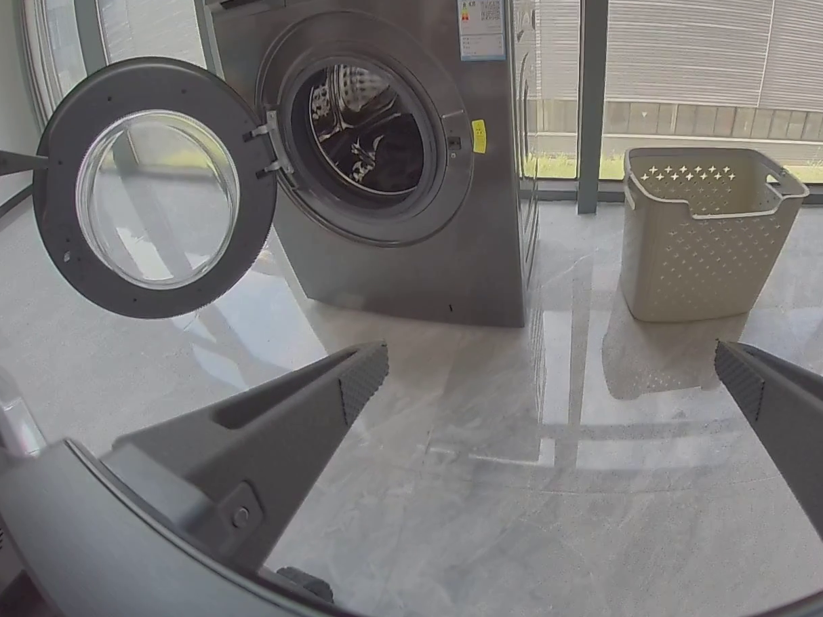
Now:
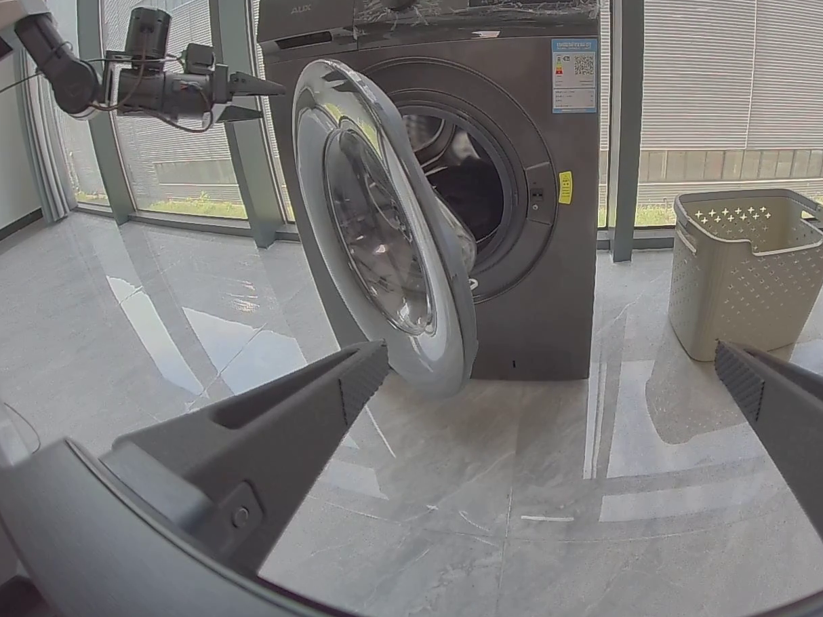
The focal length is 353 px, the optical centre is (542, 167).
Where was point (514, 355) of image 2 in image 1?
[451, 299]
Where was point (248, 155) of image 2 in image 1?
hidden
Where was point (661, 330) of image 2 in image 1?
[615, 285]
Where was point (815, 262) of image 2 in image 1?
[769, 230]
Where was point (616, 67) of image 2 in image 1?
[581, 13]
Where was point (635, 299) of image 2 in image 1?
[591, 252]
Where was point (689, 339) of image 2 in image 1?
[631, 297]
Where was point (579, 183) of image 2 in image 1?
[492, 132]
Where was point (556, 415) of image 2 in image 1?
[488, 361]
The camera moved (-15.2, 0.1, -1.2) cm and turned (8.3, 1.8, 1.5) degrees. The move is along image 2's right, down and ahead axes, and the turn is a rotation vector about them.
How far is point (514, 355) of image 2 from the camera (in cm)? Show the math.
Same point in image 1: (451, 299)
Lens distortion: too large to triangulate
Estimated depth ~ 68.1 cm
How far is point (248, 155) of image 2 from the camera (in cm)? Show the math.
Same point in image 1: hidden, so can't triangulate
Estimated depth ~ 116.7 cm
